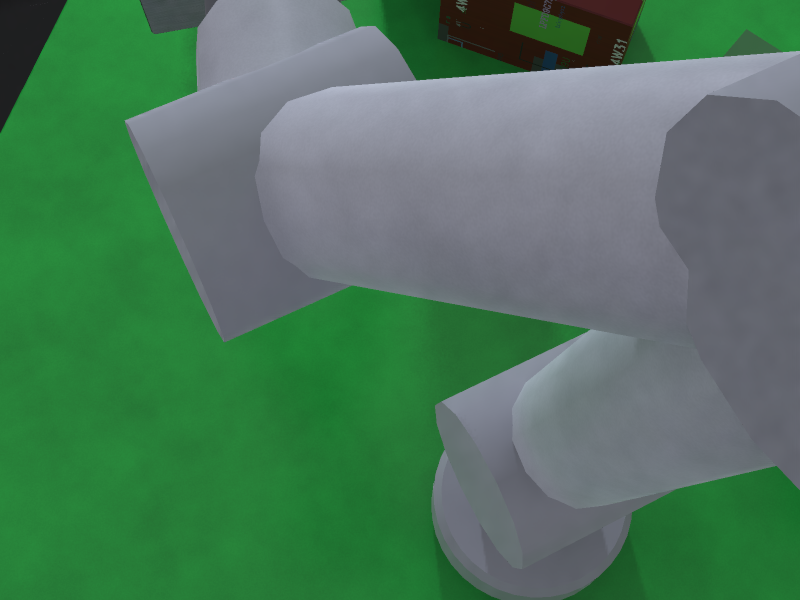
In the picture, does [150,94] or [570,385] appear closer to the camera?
[570,385]

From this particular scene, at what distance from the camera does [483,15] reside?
2.317ft

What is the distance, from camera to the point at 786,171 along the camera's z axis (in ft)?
0.548

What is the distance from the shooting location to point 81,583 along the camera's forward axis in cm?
60.3

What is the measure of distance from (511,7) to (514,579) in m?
0.346

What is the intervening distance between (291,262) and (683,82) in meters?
0.161

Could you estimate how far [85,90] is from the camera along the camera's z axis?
0.726 meters

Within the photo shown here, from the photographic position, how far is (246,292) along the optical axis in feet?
1.155

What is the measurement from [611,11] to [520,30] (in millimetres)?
65

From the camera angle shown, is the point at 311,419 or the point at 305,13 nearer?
the point at 305,13

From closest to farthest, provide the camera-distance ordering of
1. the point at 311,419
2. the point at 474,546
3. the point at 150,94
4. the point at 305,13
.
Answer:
the point at 305,13 → the point at 474,546 → the point at 311,419 → the point at 150,94

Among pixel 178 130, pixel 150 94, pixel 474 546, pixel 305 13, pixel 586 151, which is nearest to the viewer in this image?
pixel 586 151

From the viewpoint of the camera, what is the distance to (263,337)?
0.661m

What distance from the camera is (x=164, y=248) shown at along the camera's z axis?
683 mm

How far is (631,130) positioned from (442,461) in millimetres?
397

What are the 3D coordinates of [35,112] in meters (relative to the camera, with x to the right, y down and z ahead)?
(-0.236, -0.121, 0.719)

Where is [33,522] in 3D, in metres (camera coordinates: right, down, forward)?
(-0.203, 0.123, 0.616)

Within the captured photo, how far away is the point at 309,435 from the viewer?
63.8 centimetres

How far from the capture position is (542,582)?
1.884 ft

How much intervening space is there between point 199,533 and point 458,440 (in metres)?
0.199

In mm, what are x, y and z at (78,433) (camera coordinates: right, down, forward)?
(-184, 76, 636)

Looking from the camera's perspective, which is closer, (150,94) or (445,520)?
(445,520)

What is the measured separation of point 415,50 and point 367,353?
218 mm
